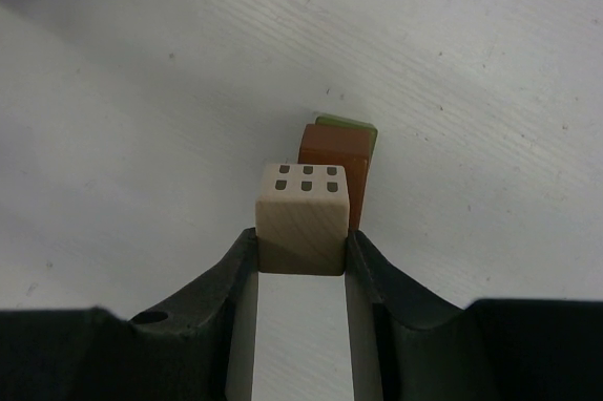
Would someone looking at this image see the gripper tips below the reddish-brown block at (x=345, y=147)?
Yes
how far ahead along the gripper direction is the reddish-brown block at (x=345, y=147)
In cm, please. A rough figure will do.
Approximately 4 centimeters
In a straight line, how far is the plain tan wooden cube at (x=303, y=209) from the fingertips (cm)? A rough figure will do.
Approximately 2 centimeters
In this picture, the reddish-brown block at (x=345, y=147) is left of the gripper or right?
Right
